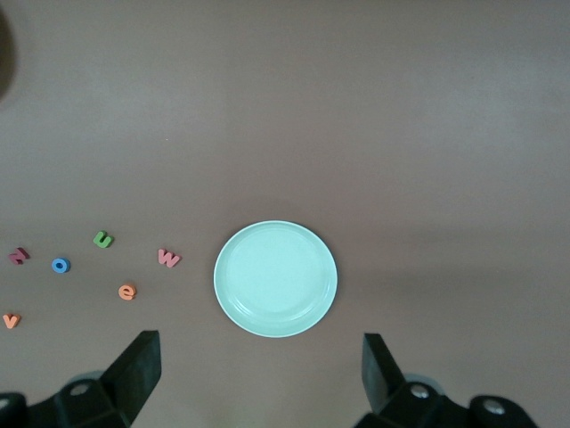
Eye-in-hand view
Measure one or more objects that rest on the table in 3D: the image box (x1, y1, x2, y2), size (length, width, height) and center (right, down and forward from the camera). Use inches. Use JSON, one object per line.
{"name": "turquoise plate", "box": [214, 220, 338, 337], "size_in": [7.7, 7.6, 0.6], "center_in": [-0.6, 4.3, 22.5]}

